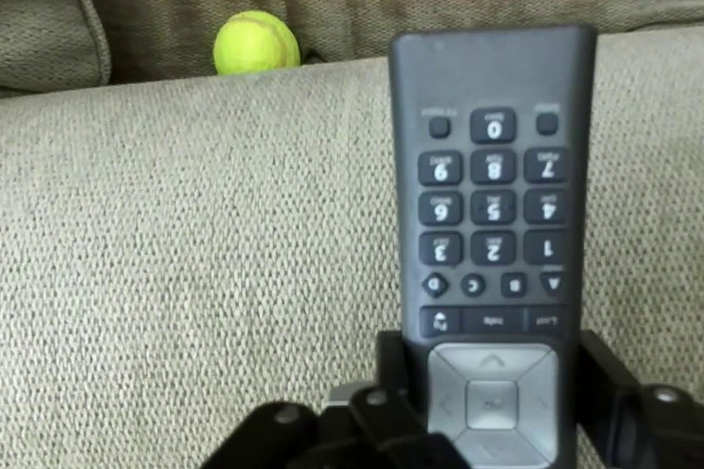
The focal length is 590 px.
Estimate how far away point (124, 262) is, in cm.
22.7
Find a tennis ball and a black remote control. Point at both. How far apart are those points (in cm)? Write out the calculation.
Tennis ball: at (255, 42), depth ≈ 42.7 cm
Black remote control: at (490, 84), depth ≈ 14.0 cm
Gap across the image ≈ 17.7 cm
Depth gap = 42.7 − 14.0 = 28.7 cm
Distance = √(gap across the image² + depth gap²) = √(17.7² + 28.7²) = 33.7 cm
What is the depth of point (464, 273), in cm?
15.0
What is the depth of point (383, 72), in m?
0.280
